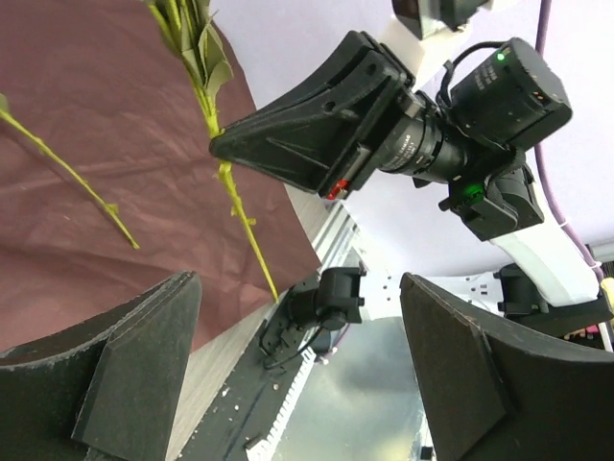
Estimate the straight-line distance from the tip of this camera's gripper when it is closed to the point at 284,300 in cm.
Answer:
50.6

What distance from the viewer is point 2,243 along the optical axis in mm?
378

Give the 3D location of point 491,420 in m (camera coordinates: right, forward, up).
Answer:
(0.038, 0.078, -0.039)

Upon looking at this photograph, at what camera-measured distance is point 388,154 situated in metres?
0.270

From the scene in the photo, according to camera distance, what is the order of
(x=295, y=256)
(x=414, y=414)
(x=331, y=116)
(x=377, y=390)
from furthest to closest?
1. (x=414, y=414)
2. (x=377, y=390)
3. (x=295, y=256)
4. (x=331, y=116)

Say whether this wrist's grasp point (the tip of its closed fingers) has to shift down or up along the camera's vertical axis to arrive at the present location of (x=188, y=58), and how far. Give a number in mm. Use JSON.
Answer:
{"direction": "up", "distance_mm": 107}

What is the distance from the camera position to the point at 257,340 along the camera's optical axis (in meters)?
0.584

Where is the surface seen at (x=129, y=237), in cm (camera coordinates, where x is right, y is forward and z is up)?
(-22.8, 47.8, -0.7)

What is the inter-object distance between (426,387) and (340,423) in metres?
0.615

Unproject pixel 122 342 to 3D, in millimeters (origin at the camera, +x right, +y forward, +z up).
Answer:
(-43, 86, -25)

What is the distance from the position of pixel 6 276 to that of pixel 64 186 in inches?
4.69

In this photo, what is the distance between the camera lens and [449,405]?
0.100m

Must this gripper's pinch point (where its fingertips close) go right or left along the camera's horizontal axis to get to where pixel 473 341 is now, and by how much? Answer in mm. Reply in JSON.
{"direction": "right", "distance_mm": 41}

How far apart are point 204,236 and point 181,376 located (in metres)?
0.457

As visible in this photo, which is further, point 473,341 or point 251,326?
point 251,326

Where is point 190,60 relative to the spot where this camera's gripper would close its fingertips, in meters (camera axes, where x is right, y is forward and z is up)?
(-0.057, 0.043, 0.107)

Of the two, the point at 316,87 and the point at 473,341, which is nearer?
the point at 473,341

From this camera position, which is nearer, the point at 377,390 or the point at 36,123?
the point at 36,123

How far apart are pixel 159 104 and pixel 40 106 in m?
0.166

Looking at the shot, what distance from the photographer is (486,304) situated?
0.497m

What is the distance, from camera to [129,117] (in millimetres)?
531

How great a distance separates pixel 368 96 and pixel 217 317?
0.407 m

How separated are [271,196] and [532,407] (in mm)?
661

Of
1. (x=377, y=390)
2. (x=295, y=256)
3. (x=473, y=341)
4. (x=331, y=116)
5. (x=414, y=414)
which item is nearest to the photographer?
(x=473, y=341)

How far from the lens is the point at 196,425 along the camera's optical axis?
472mm

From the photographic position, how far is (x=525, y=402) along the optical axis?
66 millimetres

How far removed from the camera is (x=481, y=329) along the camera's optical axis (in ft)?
0.281
